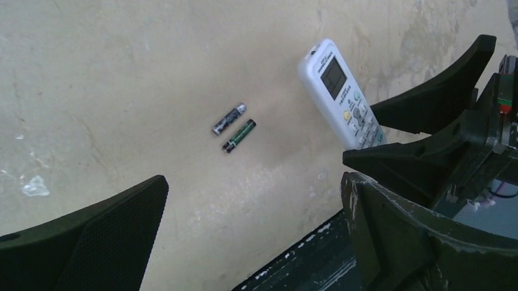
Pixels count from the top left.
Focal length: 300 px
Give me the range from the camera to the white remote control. 0.237 m
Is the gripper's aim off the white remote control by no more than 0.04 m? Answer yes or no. No
